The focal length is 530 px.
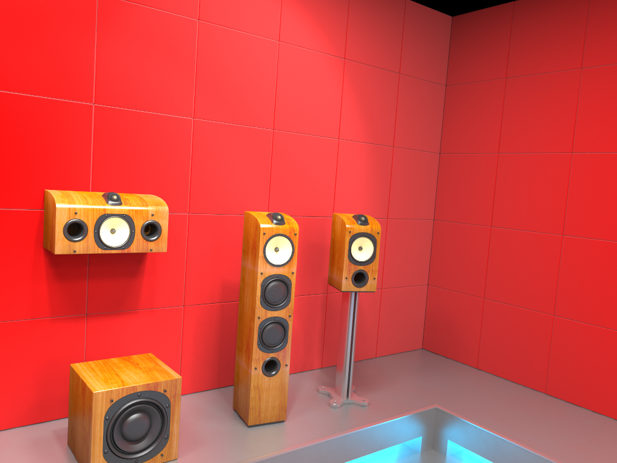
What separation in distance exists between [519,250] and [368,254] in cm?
121

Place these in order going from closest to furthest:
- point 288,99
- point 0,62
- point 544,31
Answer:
point 0,62
point 288,99
point 544,31

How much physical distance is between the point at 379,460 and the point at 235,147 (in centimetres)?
187

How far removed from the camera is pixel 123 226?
7.91 feet

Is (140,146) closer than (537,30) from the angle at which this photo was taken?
Yes

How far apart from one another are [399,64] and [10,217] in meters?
2.57

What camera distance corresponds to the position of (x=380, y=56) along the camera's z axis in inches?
139

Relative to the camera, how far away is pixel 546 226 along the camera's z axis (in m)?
3.34

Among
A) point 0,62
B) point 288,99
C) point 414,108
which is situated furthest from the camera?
point 414,108

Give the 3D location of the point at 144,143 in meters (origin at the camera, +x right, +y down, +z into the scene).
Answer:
(-0.81, -0.44, 2.65)

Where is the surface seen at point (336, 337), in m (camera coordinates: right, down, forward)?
(0.19, 0.71, 3.58)

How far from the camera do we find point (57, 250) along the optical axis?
88.4 inches

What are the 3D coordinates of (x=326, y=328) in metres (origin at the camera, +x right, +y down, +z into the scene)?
(0.12, 0.64, 3.52)

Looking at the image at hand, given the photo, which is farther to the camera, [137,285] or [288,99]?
[288,99]

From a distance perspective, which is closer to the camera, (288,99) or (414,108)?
(288,99)

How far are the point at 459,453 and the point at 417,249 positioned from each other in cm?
147

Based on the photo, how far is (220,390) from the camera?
3.03 m

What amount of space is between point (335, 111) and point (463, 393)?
6.26 ft

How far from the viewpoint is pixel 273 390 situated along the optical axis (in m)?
2.64

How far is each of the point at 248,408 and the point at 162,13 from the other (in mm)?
1981

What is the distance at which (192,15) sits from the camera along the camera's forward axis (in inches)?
107

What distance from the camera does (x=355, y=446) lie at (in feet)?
8.75

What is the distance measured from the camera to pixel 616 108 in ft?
9.92
